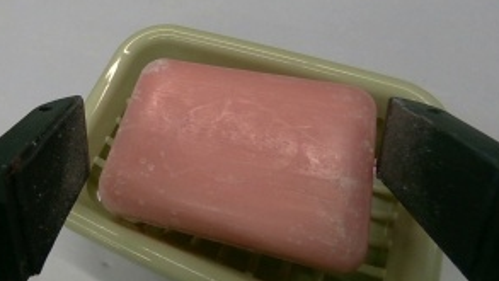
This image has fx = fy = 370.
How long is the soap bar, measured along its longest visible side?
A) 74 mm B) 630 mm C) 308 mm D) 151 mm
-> A)
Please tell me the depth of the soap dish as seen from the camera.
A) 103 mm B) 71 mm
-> A)
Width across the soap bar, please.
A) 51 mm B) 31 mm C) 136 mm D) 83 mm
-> A)
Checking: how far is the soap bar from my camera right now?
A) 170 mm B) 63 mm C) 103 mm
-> C)
